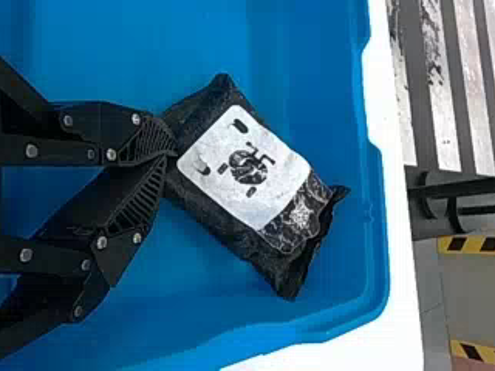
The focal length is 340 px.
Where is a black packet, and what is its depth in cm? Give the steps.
Location: (259, 198)
Edges: (168, 109), (317, 249)
Apparent size = sqrt((317 - 168)**2 + (249 - 109)**2) = 204 px
Physical size ~ 13.0 cm
Depth = focal length * physical size / apparent size = 340 * 13.0 / 204 = 21.7 cm
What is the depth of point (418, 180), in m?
2.094
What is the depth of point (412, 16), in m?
2.343
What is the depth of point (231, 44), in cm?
26.1
